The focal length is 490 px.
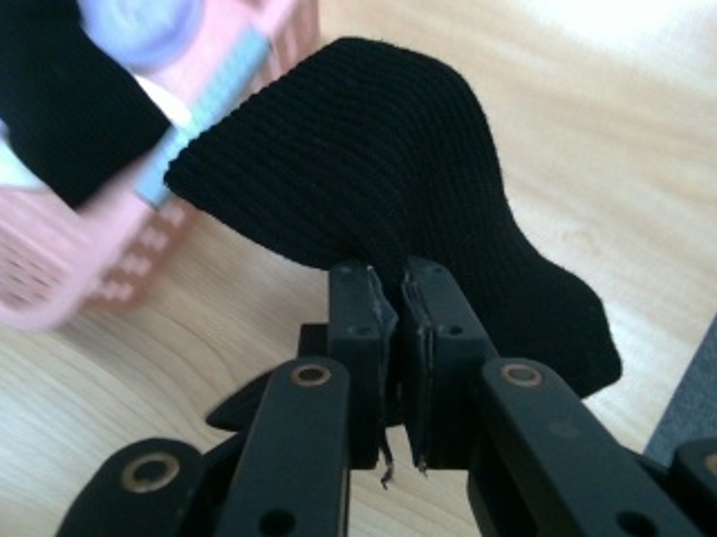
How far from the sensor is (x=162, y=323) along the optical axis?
0.257 meters

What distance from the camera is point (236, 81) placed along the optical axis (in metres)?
0.187

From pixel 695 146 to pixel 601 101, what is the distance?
0.183 ft

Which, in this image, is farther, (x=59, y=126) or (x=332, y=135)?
(x=59, y=126)

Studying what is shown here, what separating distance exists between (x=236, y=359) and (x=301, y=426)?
20.6cm

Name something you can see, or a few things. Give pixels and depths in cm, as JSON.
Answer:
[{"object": "sock", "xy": [395, 191], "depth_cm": 12.4}]

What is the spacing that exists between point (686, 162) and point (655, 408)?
0.438ft

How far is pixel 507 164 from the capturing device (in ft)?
0.883

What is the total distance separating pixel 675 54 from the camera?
0.277 metres

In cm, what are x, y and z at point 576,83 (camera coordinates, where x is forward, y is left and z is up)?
(27.5, -12.2, 10.3)

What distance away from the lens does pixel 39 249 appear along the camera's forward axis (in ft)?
0.848

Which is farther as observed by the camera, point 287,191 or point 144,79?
point 144,79

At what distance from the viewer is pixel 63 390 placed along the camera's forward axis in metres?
0.253

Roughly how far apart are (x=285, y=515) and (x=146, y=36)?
0.289 metres

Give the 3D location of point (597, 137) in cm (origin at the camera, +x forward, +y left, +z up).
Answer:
(27.1, -13.1, 7.2)

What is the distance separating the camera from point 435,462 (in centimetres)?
8.1

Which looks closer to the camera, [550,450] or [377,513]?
[550,450]

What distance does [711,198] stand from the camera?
26.7cm
